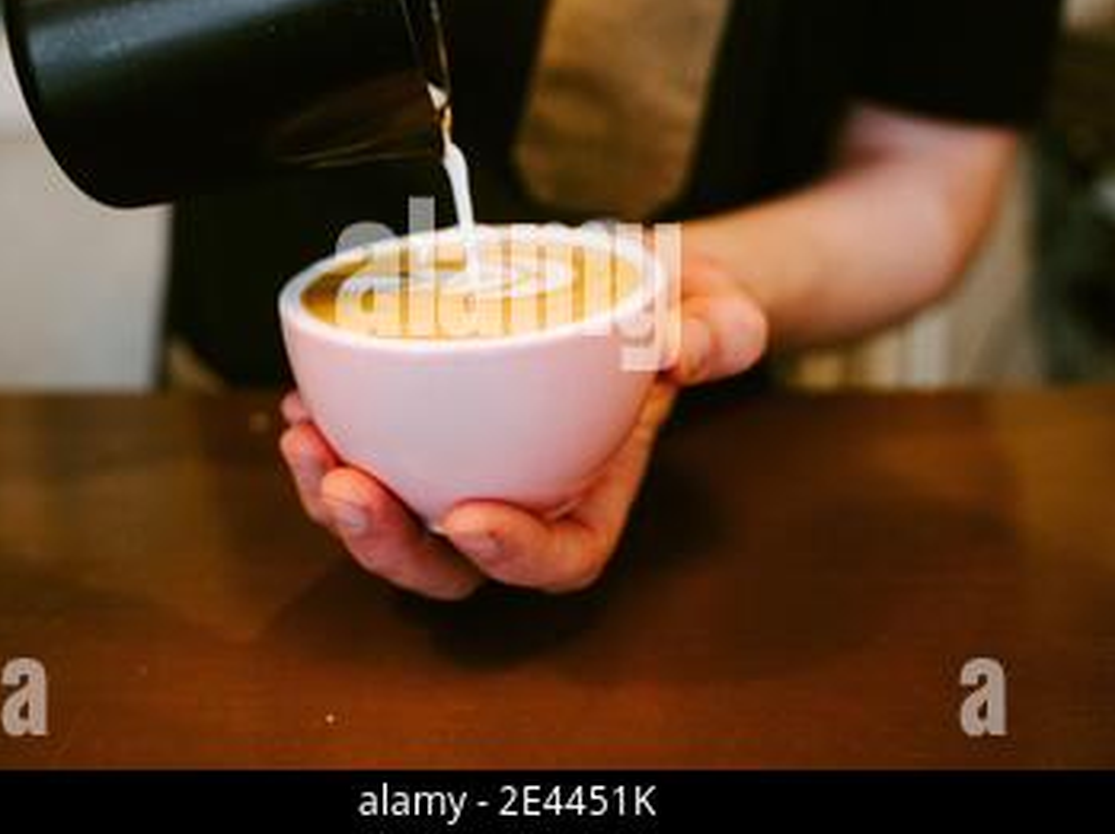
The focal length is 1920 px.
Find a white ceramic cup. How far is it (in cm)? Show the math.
Position in the image: (480, 391)
Edge pixels: (305, 404), (653, 378)
Apparent size = sqrt((653 - 305)^2 + (404 - 378)^2) = 349 px
Physical size ≈ 9.0 cm
Depth = focal length * physical size / apparent size = 1920 * 9.0 / 349 = 49.5 cm
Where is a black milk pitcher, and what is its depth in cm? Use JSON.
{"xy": [228, 23], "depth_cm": 48.8}
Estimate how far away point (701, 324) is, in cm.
54.3
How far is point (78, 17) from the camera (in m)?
0.49
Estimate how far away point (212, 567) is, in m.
0.57
